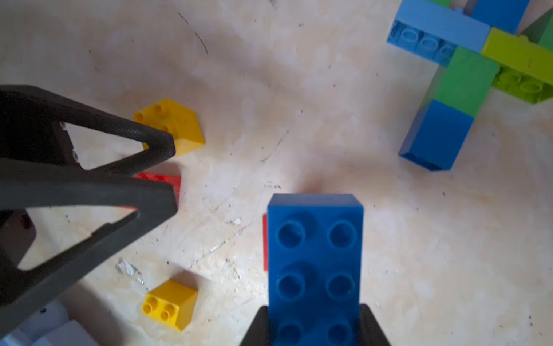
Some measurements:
Taking depth into account, the blue oblong eight-stud brick at 314,258 and the spot at pixel 547,188 are 22.4 cm apart.
Weighing the blue oblong eight-stud brick at 314,258 against the spot at pixel 165,305 for camera distance, the nearer is the blue oblong eight-stud brick at 314,258.
The depth at the spot at pixel 275,270 is 8.1 cm.
The vector from the spot at pixel 165,305 to the spot at pixel 84,121 has a length of 14.2 cm.
